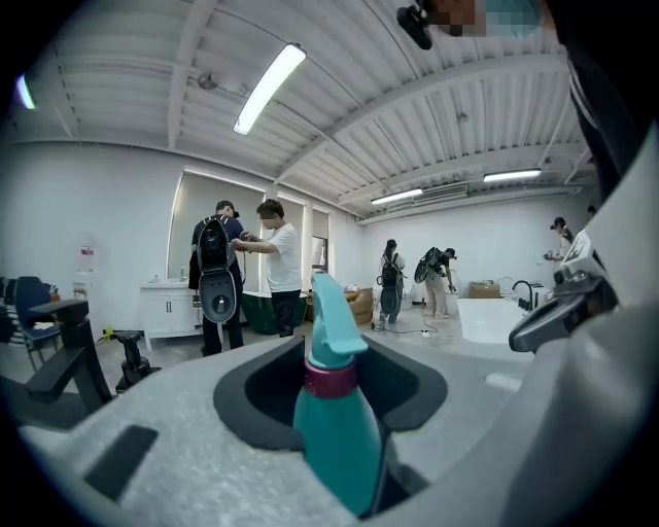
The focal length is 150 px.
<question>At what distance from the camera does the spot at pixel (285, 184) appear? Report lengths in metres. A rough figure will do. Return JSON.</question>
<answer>{"value_m": 3.0}</answer>
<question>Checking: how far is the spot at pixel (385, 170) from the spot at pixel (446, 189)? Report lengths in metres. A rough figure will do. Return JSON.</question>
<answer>{"value_m": 1.5}</answer>
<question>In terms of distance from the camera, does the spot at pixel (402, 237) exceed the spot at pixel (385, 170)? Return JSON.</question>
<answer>{"value": true}</answer>
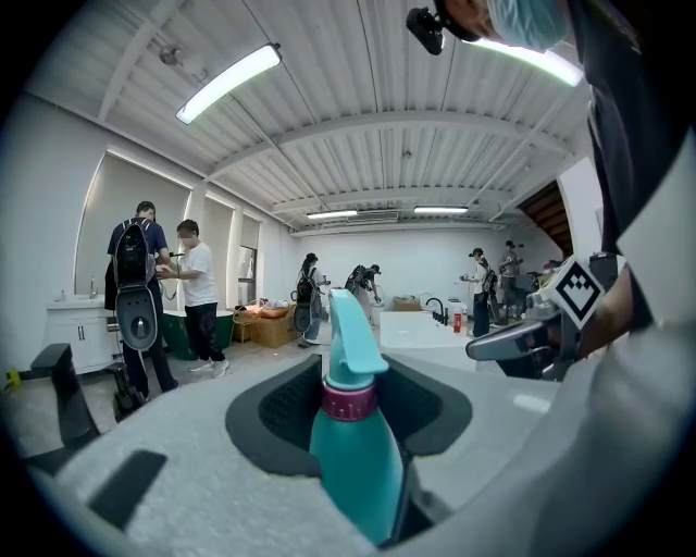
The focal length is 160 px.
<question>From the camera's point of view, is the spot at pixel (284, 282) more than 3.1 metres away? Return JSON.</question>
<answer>{"value": true}</answer>
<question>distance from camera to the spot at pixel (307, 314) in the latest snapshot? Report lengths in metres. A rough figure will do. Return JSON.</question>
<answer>{"value_m": 2.5}</answer>
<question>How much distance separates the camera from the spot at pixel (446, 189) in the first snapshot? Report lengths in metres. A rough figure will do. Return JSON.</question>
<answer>{"value_m": 2.8}</answer>
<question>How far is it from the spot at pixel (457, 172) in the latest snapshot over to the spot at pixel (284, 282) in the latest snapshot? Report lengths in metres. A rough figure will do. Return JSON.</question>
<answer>{"value_m": 4.8}</answer>
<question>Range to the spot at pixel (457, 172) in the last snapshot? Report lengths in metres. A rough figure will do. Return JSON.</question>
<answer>{"value_m": 2.3}</answer>
